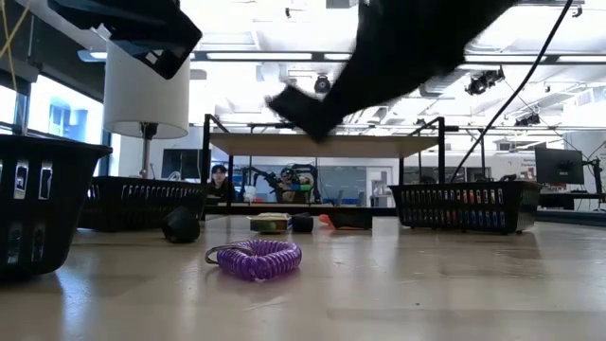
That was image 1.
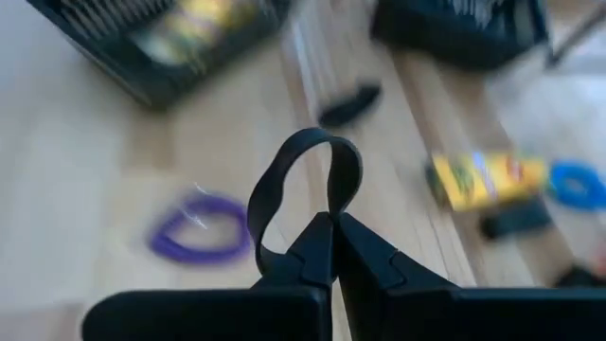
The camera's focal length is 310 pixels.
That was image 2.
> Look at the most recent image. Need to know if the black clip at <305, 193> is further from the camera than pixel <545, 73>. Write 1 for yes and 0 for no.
0
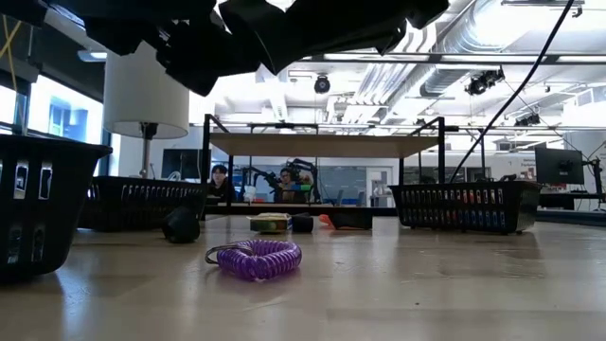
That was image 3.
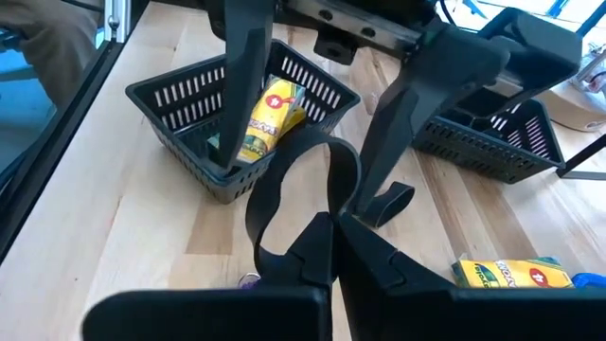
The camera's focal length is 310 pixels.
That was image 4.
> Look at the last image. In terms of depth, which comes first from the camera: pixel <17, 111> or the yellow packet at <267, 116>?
yellow packet at <267, 116>
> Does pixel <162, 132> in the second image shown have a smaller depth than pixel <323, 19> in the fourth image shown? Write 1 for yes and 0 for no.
0
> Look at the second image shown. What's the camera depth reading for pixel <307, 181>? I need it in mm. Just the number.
205
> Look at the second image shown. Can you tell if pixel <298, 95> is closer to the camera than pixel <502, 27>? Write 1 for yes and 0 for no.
1
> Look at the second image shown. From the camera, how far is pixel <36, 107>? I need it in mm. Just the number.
191
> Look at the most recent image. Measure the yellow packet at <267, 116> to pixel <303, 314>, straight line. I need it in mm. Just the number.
228
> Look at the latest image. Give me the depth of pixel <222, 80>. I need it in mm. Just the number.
276
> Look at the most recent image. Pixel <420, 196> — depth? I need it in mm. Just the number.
290
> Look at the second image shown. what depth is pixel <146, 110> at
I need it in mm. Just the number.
206
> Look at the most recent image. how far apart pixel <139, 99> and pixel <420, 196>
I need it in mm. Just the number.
248
